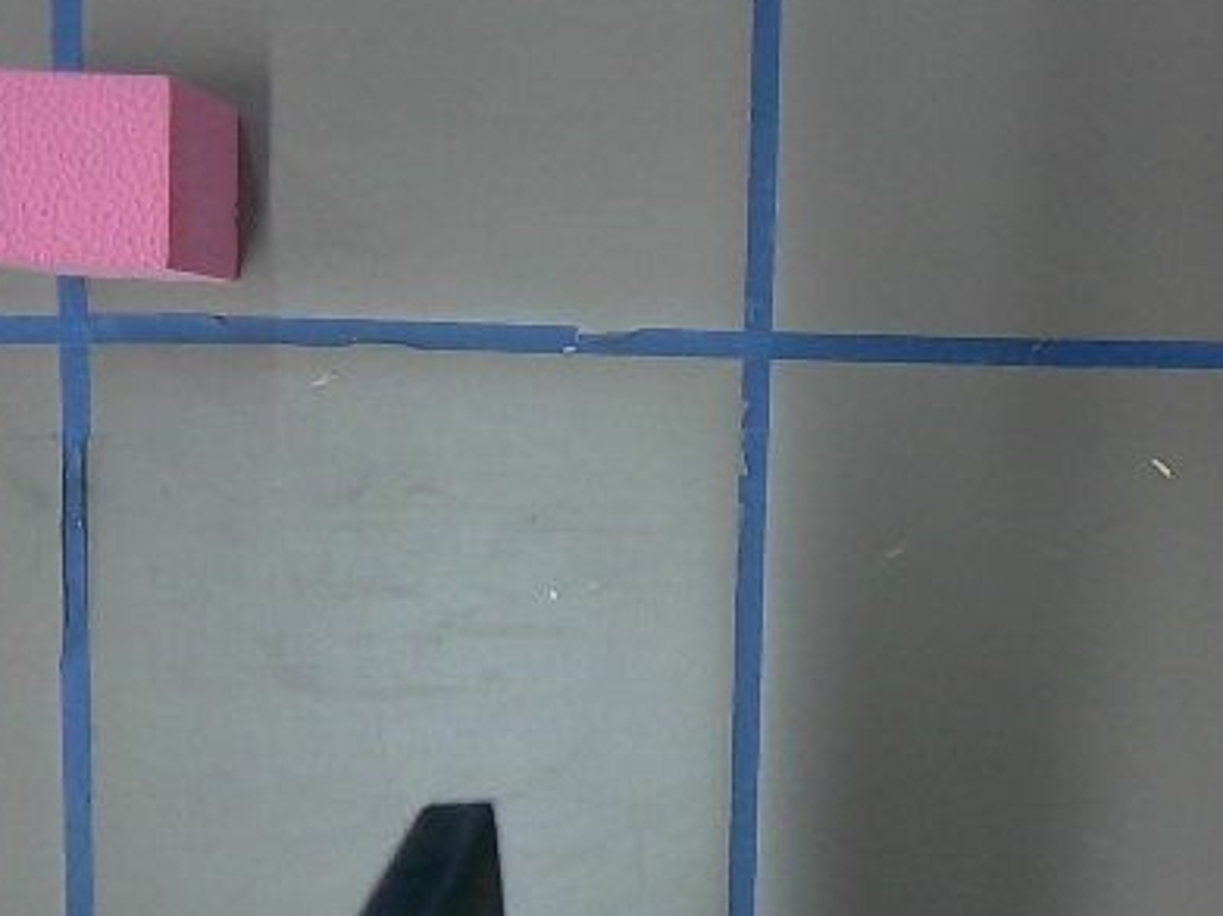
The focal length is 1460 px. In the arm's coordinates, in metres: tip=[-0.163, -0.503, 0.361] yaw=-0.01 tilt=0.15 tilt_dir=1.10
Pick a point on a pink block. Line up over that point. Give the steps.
Pink block: pixel (101, 173)
Spot straight below the gripper: (823, 503)
Gap right in the image: about -0.222 m
Gap up in the image: about 0.112 m
Image right, in the arm's axes = (cos(yaw), sin(yaw)) = (cos(-0.01), sin(-0.01)) = (1.000, -0.010)
Image up, in the arm's axes = (-sin(yaw), cos(yaw)) = (0.010, 1.000)
Move = gap right * image right + gap up * image up = -0.222 * (1.000, -0.010) + 0.112 * (0.010, 1.000) = (-0.221, 0.114) m
New position = tip + move = (-0.163, -0.503) + (-0.221, 0.114) = (-0.384, -0.389) m
Distance to move = sqrt((-0.221)^2 + 0.114^2) = 0.249 m
Lined up before moving (within 0.02 m)? 0.249 >= 0.02, so no
